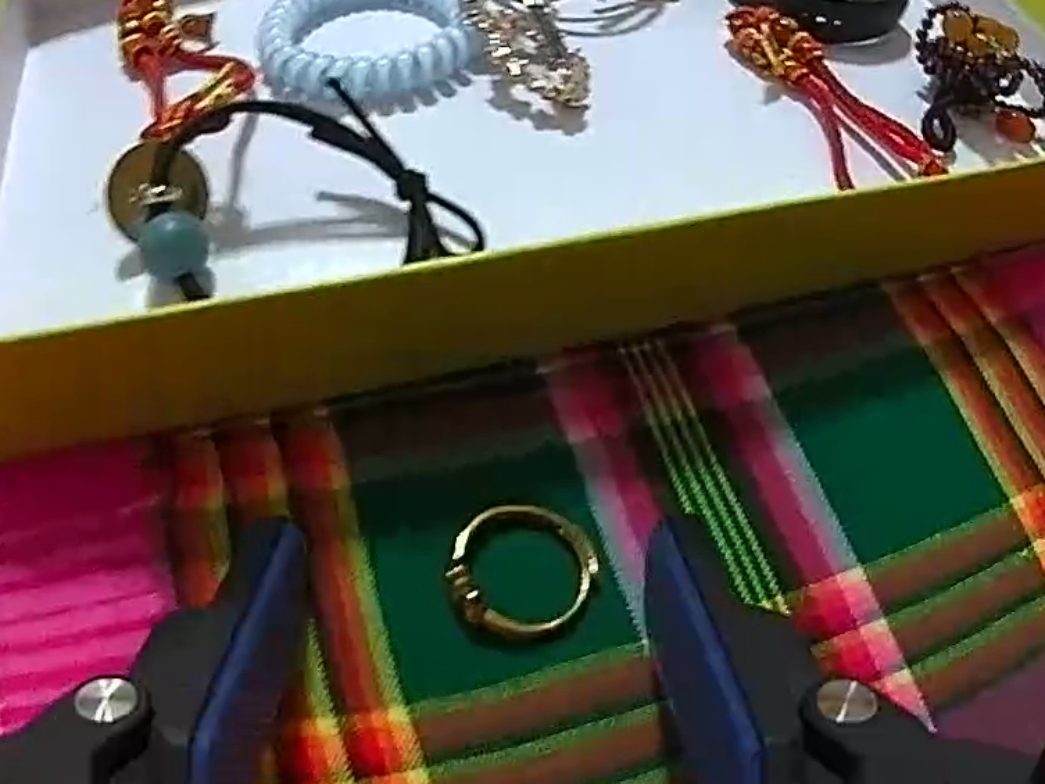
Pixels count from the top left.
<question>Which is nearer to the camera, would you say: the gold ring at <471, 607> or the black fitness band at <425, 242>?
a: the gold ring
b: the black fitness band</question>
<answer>a</answer>
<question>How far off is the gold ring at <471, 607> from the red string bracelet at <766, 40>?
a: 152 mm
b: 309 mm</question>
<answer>a</answer>
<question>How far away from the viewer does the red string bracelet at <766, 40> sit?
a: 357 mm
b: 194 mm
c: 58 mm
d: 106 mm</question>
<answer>b</answer>
